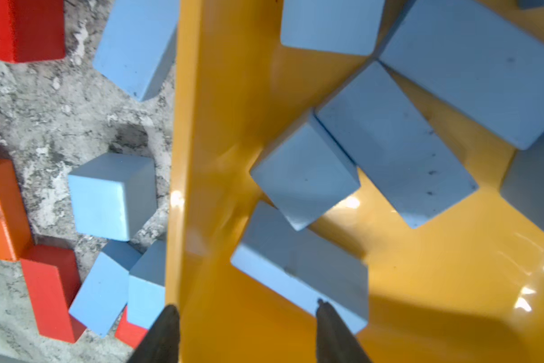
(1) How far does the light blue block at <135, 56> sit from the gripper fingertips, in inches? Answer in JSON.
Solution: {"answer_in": 4.3}
